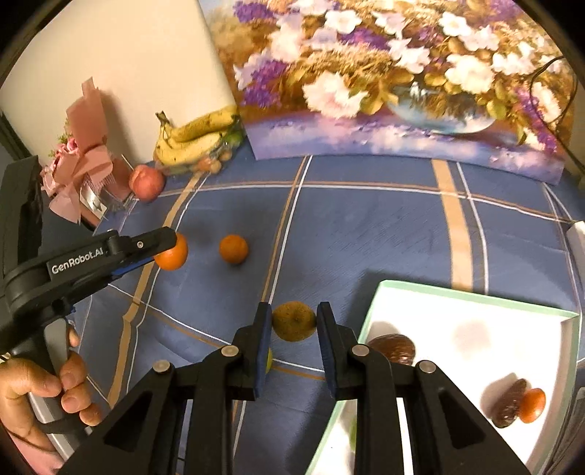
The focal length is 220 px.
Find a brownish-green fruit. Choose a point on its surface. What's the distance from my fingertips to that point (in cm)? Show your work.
Where the fingertips would meet: pixel (293, 312), depth ≈ 12.9 cm
Brownish-green fruit: pixel (294, 321), depth ≈ 11.5 cm
Forward = object depth - fingertip depth = 11.5 - 12.9 = -1.4 cm
Right of the fingertips ≈ 0.0 cm
Down from the fingertips ≈ 0.1 cm
Distance = √(forward² + right² + down²) = √((-1.4)² + 0.0² + 0.1²) = 1.4 cm
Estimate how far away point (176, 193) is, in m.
0.40
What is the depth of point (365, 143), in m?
0.29
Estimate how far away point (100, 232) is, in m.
0.47
